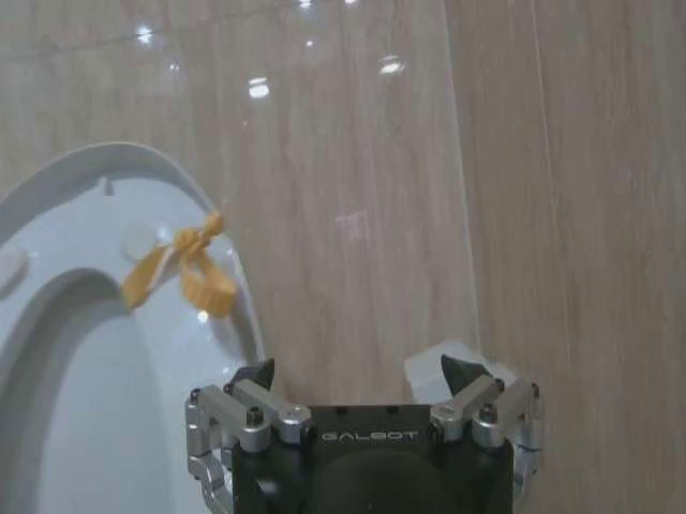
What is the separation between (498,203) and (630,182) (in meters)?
0.219

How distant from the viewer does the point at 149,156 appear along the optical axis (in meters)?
0.353

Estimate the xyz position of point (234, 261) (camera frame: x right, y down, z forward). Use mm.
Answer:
(-99, 0, 309)

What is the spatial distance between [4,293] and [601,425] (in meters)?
0.583

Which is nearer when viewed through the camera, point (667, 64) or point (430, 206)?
point (667, 64)

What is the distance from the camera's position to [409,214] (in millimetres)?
613

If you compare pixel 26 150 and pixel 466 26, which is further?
pixel 26 150

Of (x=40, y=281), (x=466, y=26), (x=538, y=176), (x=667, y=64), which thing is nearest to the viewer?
(x=667, y=64)

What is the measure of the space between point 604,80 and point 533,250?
0.544ft

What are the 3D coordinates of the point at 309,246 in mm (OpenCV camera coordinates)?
(-63, -20, 613)

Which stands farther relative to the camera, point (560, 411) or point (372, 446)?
point (560, 411)

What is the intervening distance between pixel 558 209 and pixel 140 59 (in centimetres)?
69.2

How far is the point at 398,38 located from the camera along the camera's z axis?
61.5 cm

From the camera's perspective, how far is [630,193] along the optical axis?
0.936ft

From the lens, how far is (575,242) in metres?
0.355

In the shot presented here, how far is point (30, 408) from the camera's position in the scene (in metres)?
0.329

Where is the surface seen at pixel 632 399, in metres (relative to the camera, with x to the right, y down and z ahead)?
(0.254, 0.092, 0.300)

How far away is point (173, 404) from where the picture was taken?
287mm

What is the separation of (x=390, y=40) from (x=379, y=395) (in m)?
0.479

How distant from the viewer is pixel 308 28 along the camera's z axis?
61.7 centimetres

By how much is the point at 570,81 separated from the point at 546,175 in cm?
7.8

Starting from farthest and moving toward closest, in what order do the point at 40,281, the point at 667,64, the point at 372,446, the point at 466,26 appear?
1. the point at 466,26
2. the point at 40,281
3. the point at 667,64
4. the point at 372,446

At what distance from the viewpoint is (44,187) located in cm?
36.1
